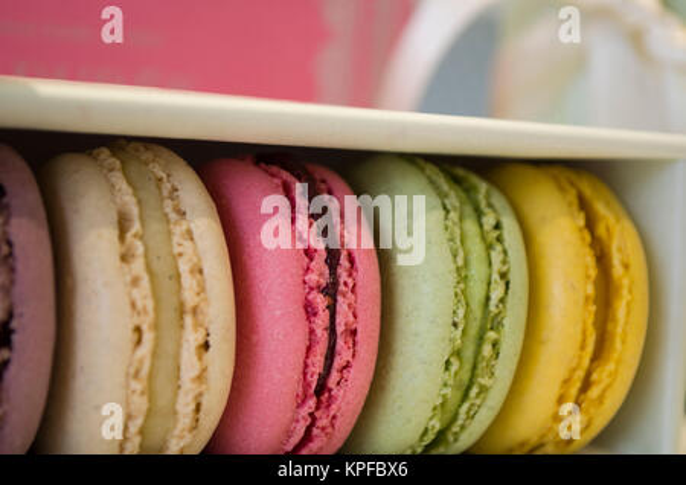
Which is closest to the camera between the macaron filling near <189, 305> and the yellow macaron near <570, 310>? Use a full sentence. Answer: Looking at the macaron filling near <189, 305> and the yellow macaron near <570, 310>, the camera sits closer to the macaron filling.
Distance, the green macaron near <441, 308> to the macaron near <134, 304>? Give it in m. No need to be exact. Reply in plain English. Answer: Straight-line distance, the green macaron near <441, 308> to the macaron near <134, 304>: 0.05 m.
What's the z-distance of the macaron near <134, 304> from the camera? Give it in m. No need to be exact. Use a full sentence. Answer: The distance between the lens and the macaron near <134, 304> is 0.15 m.
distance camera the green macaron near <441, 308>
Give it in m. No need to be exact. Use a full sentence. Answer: Along the camera's viewing axis, the green macaron near <441, 308> is 0.17 m out.
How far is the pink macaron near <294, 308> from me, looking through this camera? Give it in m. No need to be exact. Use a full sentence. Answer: The camera's distance to the pink macaron near <294, 308> comes out to 0.16 m.
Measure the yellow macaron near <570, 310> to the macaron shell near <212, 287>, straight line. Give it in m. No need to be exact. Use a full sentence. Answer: As the crow flies, the yellow macaron near <570, 310> to the macaron shell near <212, 287> is 0.06 m.
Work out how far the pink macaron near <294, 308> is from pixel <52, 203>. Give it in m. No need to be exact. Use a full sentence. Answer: The Euclidean distance from the pink macaron near <294, 308> to pixel <52, 203> measures 0.04 m.
